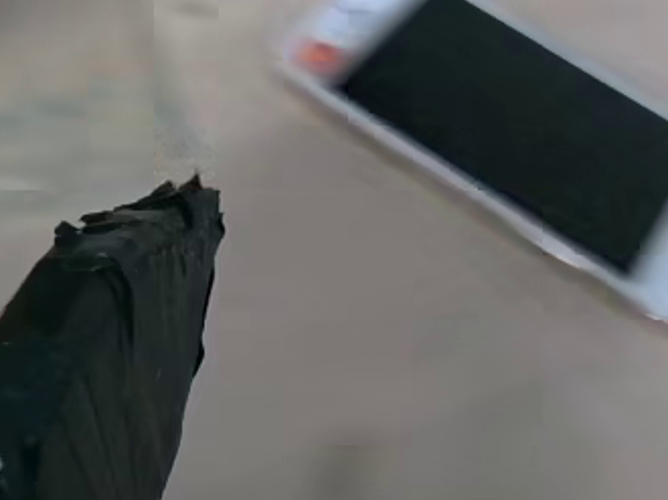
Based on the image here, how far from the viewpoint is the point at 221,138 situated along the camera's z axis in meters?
0.190

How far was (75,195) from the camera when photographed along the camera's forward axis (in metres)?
0.180

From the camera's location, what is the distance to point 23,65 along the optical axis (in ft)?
0.644

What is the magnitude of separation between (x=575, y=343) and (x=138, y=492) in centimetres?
11.1

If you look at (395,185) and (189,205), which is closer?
(189,205)

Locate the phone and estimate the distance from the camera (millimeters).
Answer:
[525,128], 190 millimeters

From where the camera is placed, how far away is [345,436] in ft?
0.498

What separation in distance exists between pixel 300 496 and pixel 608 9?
151 millimetres

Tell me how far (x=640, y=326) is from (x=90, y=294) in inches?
5.06

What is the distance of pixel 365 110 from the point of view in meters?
0.194

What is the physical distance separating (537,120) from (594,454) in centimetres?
8.1

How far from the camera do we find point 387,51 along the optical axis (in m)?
0.201

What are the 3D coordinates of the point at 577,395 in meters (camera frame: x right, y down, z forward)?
(0.049, 0.029, 0.159)

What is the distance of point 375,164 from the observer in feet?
0.621

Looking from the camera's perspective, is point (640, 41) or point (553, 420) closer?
point (553, 420)

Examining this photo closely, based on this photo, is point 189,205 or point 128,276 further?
point 189,205

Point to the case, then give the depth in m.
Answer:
[19,17], 0.203 m

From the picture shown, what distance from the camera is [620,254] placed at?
0.175 m

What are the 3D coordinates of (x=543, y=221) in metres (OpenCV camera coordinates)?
(0.048, -0.006, 0.179)
